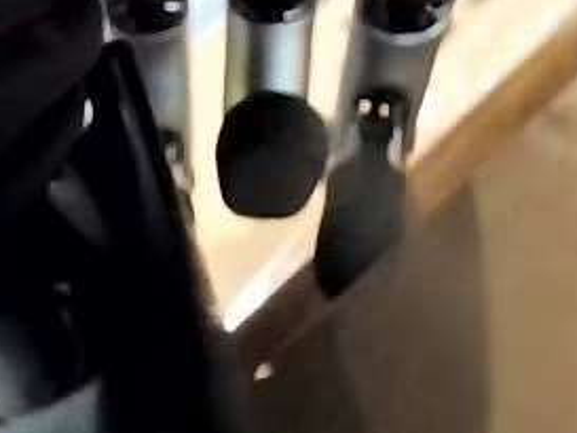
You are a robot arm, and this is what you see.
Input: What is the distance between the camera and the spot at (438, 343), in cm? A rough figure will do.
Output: 11 centimetres
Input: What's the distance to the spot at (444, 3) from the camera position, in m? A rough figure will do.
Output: 0.12 metres
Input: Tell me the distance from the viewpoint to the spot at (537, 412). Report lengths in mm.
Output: 95 millimetres
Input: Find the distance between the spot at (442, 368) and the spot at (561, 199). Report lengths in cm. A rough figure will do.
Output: 4 centimetres
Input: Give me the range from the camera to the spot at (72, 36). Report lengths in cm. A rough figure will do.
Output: 6 centimetres
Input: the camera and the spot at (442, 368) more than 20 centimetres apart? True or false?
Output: False
